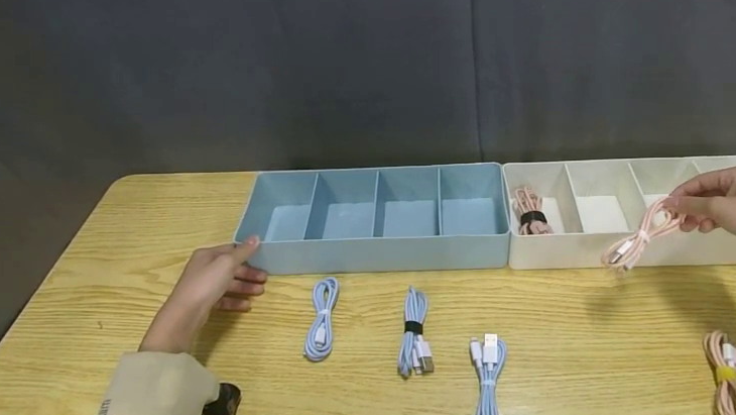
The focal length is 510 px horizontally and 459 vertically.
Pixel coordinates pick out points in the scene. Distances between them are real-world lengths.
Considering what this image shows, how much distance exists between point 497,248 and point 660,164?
21.7 cm

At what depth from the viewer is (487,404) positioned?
0.439 metres

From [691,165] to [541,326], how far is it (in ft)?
0.867

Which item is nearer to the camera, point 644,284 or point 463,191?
point 644,284

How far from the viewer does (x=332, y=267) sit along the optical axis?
569 millimetres

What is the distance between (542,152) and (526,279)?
0.198 metres

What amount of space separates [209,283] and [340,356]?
0.145 m

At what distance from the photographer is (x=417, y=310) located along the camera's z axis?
1.663ft

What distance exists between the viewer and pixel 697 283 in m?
0.492

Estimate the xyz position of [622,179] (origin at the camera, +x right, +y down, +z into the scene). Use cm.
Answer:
(29.6, -3.5, 55.9)

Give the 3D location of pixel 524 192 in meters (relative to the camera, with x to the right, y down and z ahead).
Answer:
(0.179, -0.019, 0.564)

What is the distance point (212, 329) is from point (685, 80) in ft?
1.934

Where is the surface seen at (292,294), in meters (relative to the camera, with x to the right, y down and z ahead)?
(-0.080, 0.102, 0.568)

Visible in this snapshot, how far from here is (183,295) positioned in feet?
1.539

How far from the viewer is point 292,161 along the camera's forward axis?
2.244 ft

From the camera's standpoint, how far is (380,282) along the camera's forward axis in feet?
1.834

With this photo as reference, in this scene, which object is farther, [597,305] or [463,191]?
[463,191]

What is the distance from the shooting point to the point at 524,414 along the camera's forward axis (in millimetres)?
446

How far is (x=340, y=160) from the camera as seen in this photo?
67.1 centimetres

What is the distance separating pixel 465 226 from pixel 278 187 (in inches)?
9.17
